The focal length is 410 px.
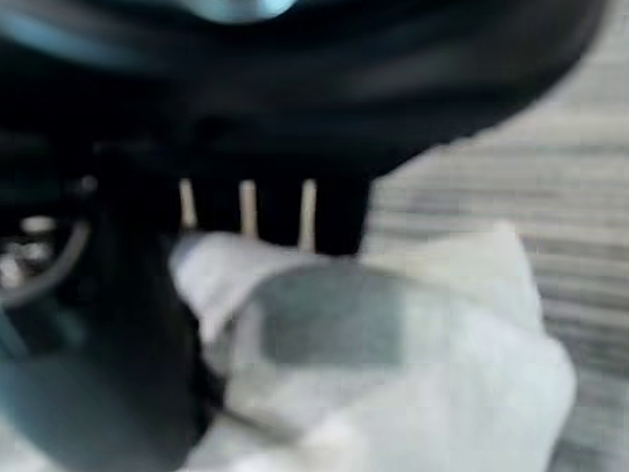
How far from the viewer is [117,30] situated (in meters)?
0.042

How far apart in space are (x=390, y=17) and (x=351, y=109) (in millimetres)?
12

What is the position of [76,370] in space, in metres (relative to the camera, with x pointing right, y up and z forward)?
(-0.037, -0.021, 0.060)

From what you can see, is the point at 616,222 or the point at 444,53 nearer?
the point at 444,53

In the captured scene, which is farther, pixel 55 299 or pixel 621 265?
pixel 621 265

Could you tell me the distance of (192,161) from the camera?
2.74 inches

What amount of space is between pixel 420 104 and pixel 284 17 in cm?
2.2

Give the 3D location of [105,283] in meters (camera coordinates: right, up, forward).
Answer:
(-0.032, -0.007, 0.060)

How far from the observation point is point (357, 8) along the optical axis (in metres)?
0.045

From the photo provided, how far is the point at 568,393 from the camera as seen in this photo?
13.9 centimetres

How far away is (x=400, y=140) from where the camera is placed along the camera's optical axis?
65 mm

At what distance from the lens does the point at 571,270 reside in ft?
1.681

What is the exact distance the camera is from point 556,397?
0.443 feet

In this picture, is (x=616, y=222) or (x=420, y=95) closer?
(x=420, y=95)

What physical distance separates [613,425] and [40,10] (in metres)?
0.589

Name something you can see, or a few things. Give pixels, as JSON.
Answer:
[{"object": "cushion", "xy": [386, 471]}]

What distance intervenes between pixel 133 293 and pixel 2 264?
20 millimetres

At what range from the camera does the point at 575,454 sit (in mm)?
465
